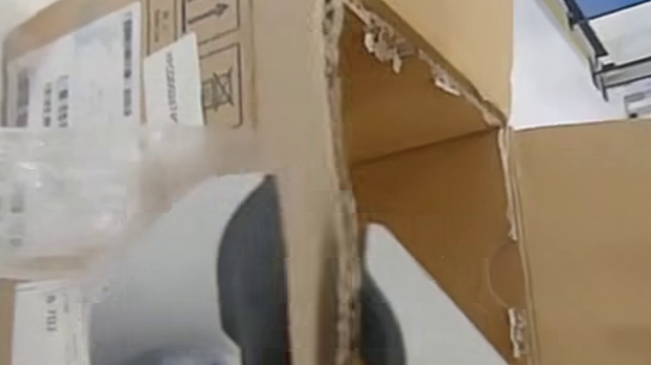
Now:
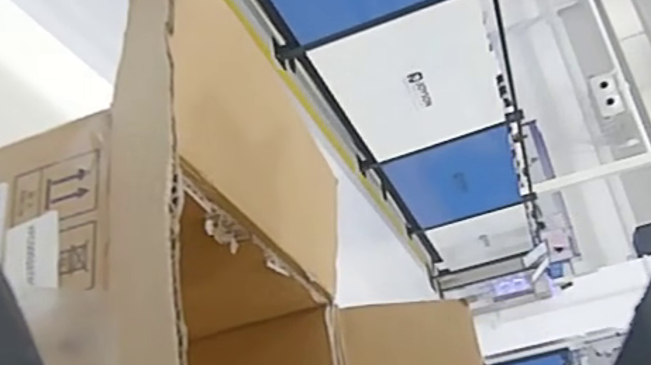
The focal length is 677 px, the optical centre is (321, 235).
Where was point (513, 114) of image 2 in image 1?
out of view
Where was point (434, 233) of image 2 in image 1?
[600, 22]
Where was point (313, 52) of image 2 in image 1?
out of view
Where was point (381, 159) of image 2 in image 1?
out of view
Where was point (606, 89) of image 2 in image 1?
out of view
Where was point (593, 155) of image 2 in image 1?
out of view
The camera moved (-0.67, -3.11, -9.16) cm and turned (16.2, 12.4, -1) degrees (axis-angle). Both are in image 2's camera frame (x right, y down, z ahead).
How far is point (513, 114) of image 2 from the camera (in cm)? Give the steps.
Same point in image 1: out of view, so can't triangulate
Estimated depth ≈ 397.7 cm
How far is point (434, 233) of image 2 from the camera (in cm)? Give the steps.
Same point in image 1: (600, 22)
Lens distortion: small
Corrected for the turn = (600, 22) rotated by (-16.2, -12.4, 1) degrees = (433, 230)
Parallax in y = 230 - 233 = -3 px, too small to triangulate
Estimated depth ≈ 519.2 cm
